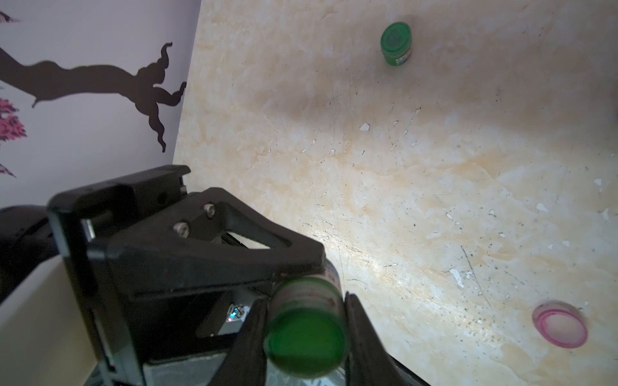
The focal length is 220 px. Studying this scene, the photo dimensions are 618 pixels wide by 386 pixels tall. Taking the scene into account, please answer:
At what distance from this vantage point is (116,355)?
9.2 centimetres

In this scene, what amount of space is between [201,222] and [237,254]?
0.03 meters

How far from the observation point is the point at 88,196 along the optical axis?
85mm

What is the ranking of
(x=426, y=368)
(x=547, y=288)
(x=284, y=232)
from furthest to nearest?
(x=426, y=368)
(x=547, y=288)
(x=284, y=232)

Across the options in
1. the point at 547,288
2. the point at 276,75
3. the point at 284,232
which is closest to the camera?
the point at 284,232

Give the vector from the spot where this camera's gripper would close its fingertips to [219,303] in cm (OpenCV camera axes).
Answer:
(-4.6, 1.0, 2.5)

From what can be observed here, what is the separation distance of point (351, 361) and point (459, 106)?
278 millimetres

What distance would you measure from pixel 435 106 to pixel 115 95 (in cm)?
60.9

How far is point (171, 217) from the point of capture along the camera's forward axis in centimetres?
10.0

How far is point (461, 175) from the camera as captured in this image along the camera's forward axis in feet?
0.82

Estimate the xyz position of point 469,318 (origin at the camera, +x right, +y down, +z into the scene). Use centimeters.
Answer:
(19.3, 14.2, 24.8)

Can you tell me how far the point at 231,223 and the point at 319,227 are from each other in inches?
9.19

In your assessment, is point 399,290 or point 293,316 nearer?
point 293,316

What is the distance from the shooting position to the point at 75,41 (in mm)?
398

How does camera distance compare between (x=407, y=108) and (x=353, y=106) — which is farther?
(x=353, y=106)

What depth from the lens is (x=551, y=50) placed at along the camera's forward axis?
0.21m

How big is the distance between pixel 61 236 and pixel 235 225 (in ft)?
0.22

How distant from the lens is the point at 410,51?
10.50 inches

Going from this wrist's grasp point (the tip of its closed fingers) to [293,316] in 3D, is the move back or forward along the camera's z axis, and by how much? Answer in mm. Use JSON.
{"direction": "back", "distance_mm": 21}

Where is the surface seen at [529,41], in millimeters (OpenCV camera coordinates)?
(233, -137, 220)

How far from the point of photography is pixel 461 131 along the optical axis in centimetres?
25.0

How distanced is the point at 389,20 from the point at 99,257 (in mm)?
364

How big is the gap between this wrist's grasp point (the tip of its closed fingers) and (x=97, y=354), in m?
0.09

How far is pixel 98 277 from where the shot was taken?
8.2 cm

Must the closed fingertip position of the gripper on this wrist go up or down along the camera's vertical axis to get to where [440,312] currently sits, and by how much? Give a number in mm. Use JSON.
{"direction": "down", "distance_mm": 92}

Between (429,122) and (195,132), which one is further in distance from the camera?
(195,132)

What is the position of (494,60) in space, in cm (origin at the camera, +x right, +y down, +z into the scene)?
(20.9, -12.6, 23.4)
